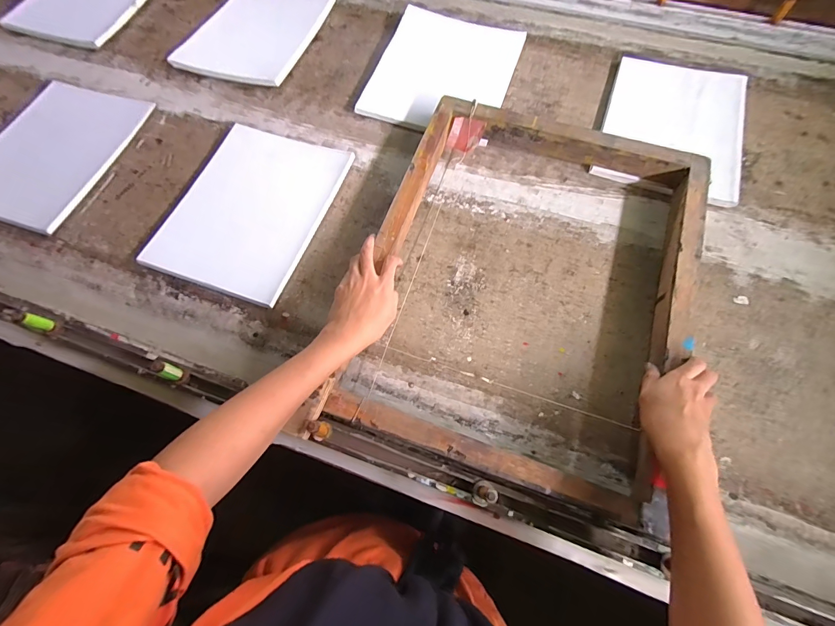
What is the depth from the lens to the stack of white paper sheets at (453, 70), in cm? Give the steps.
Edges: (379, 59), (507, 91)
True size parallel to the image plane ≈ 23.5 cm
Apparent size = √((507 - 379)² + (91 - 59)²) = 132 px
Focal length ≈ 370 px
Distance from the camera = focal length · true size / apparent size = 370 · 23.5 / 132 = 65.9 cm
